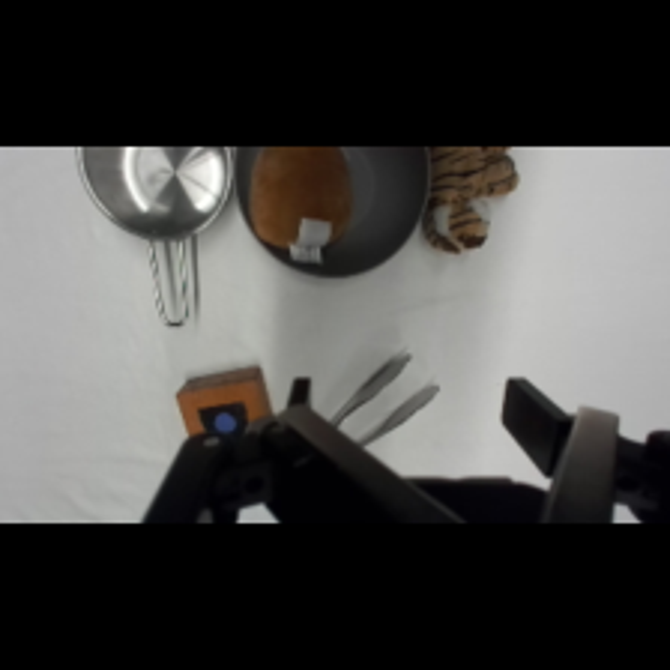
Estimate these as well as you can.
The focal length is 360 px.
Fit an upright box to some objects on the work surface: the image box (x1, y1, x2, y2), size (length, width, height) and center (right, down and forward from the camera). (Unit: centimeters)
1. orange box: [176, 368, 272, 437]; [9.7, 5.7, 3.7]; [-12.4, 7.1, 41.7] cm

